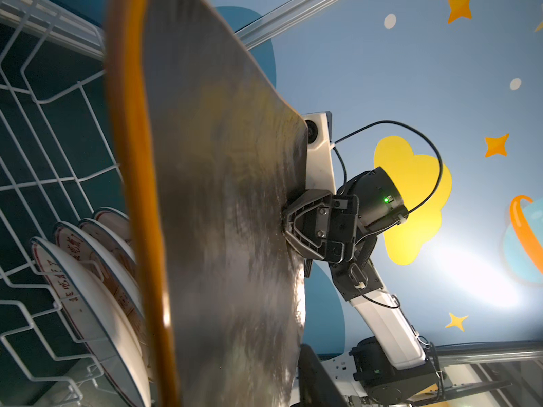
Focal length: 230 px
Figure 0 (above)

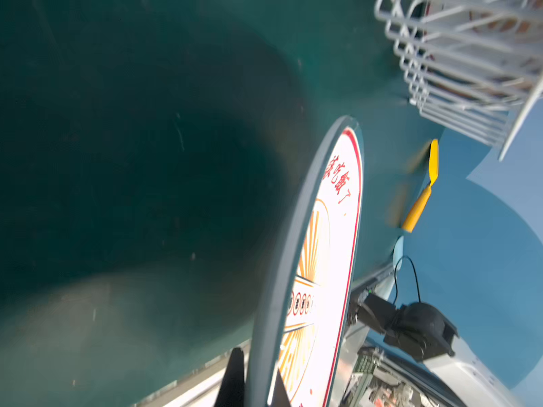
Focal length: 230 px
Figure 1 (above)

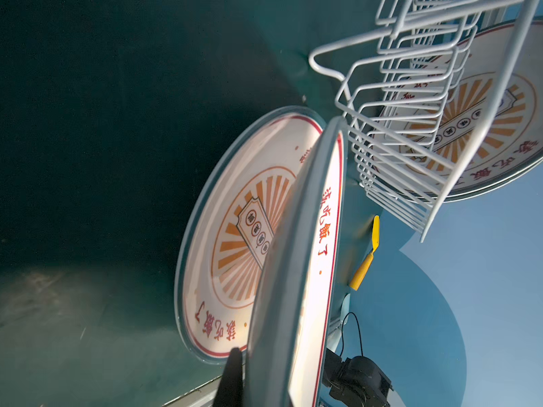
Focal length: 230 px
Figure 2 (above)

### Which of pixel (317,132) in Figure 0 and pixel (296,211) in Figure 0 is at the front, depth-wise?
It looks like pixel (296,211) in Figure 0 is nearer.

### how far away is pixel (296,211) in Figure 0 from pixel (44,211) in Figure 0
I'd say 31.5 cm.

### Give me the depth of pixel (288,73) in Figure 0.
Estimated at 64.3 cm.

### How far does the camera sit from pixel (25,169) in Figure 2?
Pixel (25,169) in Figure 2 sits about 7.2 cm away.

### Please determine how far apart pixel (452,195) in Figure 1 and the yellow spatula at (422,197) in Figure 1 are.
Estimated: 15.1 cm.

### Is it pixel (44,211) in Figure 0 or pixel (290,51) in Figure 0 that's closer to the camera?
Pixel (44,211) in Figure 0 is closer.

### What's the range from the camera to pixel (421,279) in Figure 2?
Estimated at 69.4 cm.

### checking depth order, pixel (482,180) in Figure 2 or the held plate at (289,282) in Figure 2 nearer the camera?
The held plate at (289,282) in Figure 2 sits closer.

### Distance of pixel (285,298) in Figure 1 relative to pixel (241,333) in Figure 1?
Straight line: 16.4 cm.

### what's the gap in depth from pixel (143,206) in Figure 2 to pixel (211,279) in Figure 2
Pixel (211,279) in Figure 2 sits 3.4 cm further back.

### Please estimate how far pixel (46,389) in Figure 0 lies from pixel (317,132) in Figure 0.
Roughly 39.5 cm.

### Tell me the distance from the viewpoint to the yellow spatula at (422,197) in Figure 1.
Close to 57.1 cm.

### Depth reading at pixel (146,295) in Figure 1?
Looks like 11.6 cm.

